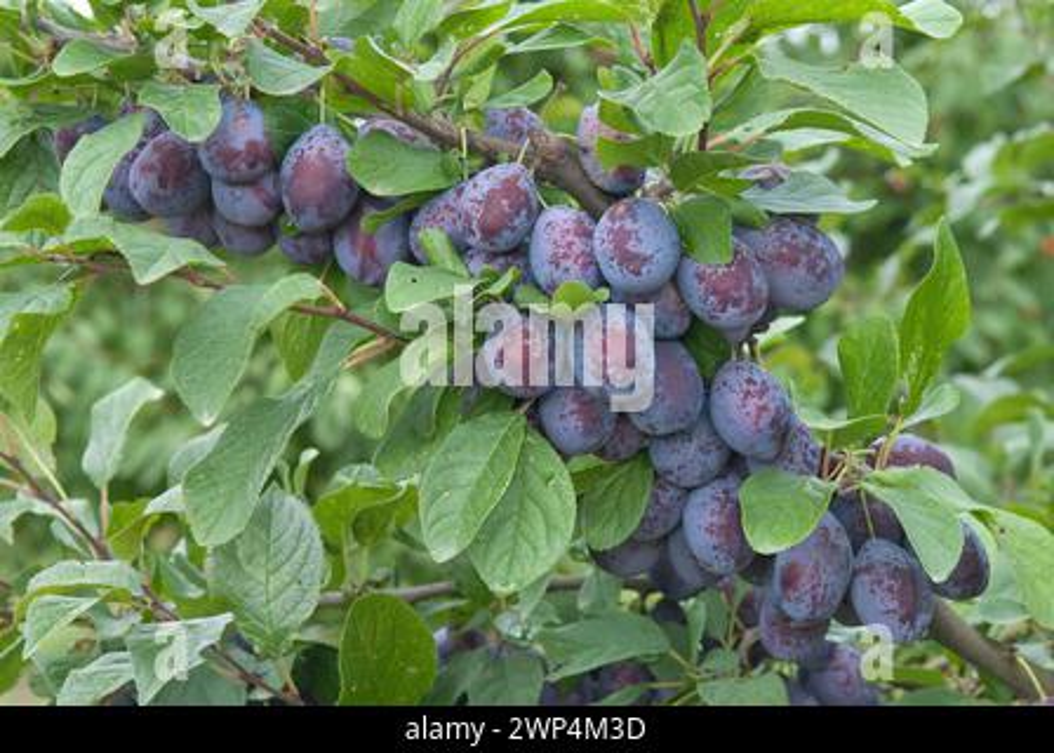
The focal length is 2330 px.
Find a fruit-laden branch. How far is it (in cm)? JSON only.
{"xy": [481, 144], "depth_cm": 93.1}
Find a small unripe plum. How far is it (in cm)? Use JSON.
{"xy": [318, 180], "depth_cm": 91.9}
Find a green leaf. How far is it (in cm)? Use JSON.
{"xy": [935, 318], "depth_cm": 93.7}
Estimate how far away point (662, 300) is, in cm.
91.6
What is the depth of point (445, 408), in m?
0.942
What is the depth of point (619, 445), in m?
0.938
